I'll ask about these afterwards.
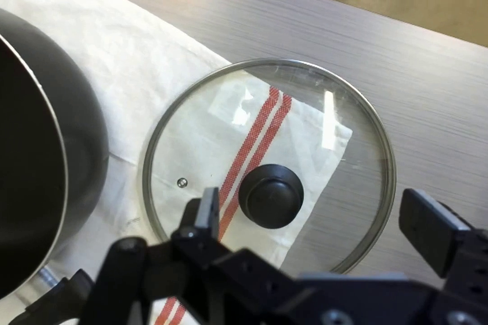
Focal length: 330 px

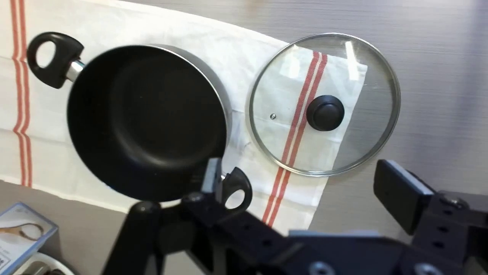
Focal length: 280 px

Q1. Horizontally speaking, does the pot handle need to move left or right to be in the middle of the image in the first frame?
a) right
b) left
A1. a)

